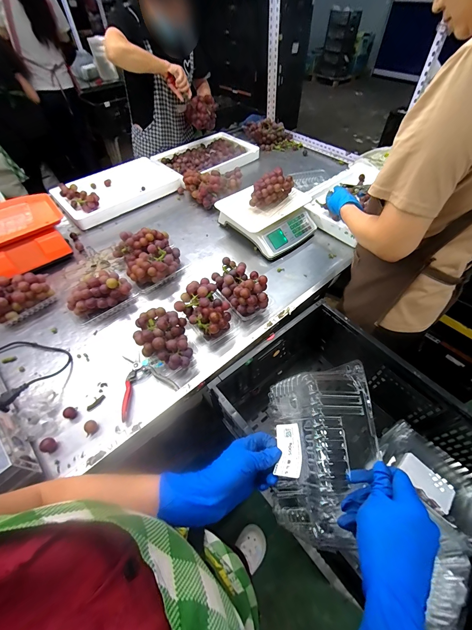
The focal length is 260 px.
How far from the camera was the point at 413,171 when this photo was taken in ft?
1.445

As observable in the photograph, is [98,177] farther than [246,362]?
Yes

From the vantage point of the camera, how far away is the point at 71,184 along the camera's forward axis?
1075mm

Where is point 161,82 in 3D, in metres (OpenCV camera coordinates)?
(-0.285, -0.887, 1.011)

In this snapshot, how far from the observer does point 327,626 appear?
35.11 inches

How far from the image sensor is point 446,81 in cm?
38.2

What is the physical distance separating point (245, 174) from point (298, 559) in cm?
163.3

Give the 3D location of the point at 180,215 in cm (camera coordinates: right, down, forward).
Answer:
(-21.6, -38.9, 103.8)

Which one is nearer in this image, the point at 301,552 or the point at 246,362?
the point at 246,362

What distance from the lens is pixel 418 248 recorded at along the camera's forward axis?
569 millimetres

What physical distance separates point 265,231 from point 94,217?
631 mm

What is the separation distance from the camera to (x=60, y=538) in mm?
184

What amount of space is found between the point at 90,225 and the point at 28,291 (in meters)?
0.381

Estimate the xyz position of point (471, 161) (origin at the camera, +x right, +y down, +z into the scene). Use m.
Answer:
(0.370, -0.241, 0.416)

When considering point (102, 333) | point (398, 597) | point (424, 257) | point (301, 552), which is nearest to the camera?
point (398, 597)

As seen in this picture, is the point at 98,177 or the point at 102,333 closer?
the point at 102,333

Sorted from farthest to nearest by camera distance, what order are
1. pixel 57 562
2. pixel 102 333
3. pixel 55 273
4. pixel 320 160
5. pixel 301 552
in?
pixel 320 160
pixel 301 552
pixel 55 273
pixel 102 333
pixel 57 562

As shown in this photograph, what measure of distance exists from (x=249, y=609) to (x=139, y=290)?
70.8cm

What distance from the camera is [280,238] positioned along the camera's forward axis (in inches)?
33.72

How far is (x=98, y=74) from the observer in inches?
75.50

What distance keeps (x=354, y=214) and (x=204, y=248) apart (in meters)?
0.468

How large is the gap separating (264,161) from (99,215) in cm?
79.2

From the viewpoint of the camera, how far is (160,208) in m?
1.083
